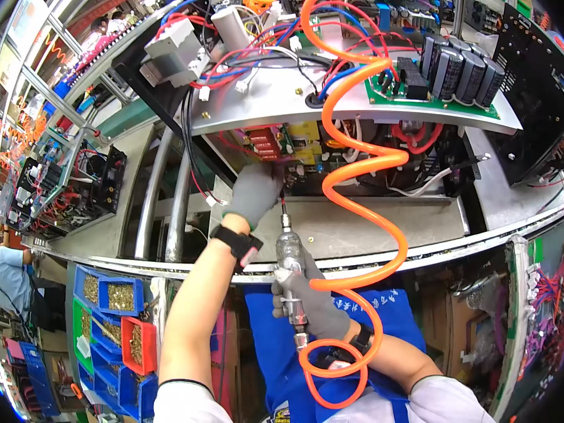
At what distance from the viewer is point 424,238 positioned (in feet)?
1.243

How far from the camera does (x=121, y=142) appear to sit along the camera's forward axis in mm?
779

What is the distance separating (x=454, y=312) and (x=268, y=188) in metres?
0.851

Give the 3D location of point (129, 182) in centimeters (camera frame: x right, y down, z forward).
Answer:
(-58.5, -10.7, 67.7)

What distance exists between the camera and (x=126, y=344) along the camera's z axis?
37.3 centimetres

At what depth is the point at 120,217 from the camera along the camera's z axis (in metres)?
0.626

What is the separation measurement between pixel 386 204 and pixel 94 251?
976mm

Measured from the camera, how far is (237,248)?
30.6 centimetres

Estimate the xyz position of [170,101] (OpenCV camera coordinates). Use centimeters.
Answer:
(-16.7, -16.4, 26.4)

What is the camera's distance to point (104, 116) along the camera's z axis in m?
1.038

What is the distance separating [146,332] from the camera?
0.361 metres

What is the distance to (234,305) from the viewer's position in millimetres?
787

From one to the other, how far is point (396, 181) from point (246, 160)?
30.0cm

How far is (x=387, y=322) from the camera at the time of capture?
40.3 centimetres

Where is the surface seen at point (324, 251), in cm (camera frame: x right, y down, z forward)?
(8.5, 7.9, 42.5)
